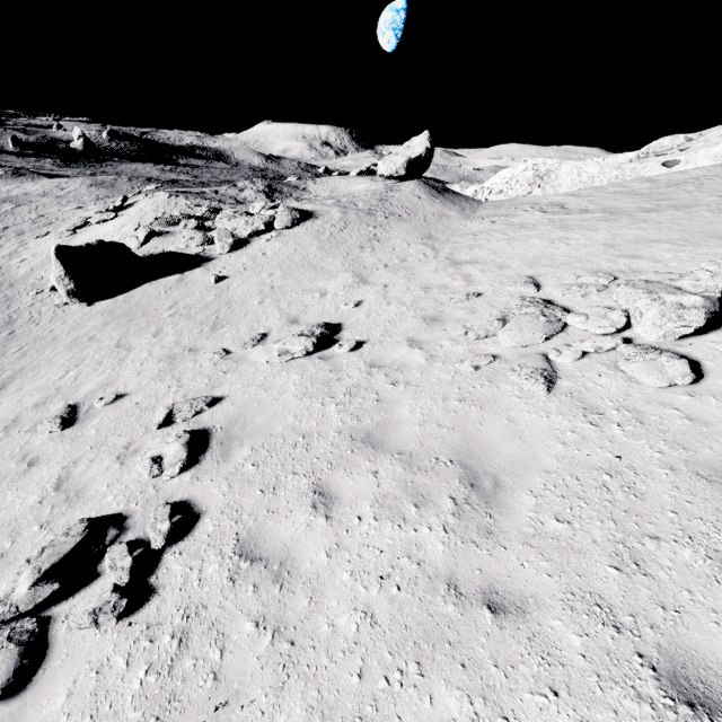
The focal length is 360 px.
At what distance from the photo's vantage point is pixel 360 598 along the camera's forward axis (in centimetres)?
373

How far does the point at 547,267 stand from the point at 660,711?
922 cm

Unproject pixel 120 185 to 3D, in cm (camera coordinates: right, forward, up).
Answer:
(-2619, 3925, 1907)

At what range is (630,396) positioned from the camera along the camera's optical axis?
5133 mm

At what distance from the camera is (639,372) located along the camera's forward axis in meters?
5.33

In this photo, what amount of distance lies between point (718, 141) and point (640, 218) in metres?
11.9

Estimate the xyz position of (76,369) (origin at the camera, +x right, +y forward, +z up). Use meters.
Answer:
(-8.13, 10.30, -0.24)

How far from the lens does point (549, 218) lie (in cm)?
1449

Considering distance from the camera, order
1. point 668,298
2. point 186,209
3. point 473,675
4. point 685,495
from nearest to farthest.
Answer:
point 473,675, point 685,495, point 668,298, point 186,209

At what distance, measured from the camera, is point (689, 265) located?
310 inches

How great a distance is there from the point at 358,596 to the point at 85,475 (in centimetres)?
552

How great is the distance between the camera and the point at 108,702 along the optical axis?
3.46 metres

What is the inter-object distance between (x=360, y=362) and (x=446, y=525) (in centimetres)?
417

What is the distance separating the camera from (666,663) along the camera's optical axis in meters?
2.79

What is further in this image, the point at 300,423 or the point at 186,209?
the point at 186,209

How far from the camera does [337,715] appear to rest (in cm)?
301

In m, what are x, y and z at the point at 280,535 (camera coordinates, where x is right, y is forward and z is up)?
(-1.02, 4.59, -2.21)

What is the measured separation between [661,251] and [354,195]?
1808 centimetres

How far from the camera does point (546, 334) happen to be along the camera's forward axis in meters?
6.77

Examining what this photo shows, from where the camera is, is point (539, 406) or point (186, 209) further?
point (186, 209)

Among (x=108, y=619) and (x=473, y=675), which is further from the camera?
(x=108, y=619)

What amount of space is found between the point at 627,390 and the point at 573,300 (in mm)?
3232

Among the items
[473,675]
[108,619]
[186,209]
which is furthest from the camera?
[186,209]
